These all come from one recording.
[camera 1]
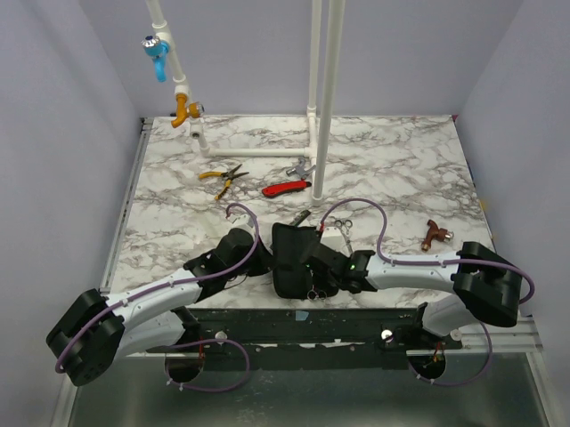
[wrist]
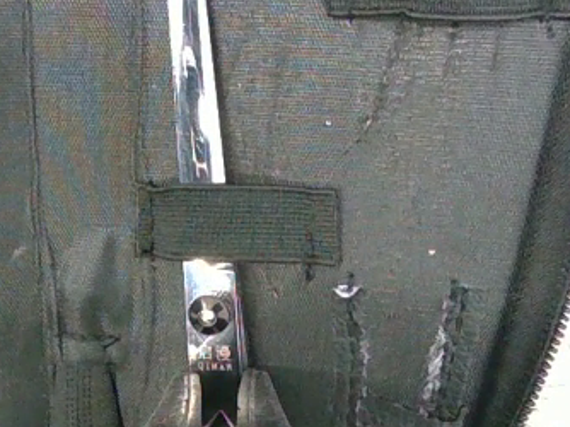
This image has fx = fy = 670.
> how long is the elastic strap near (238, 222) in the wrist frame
41 millimeters
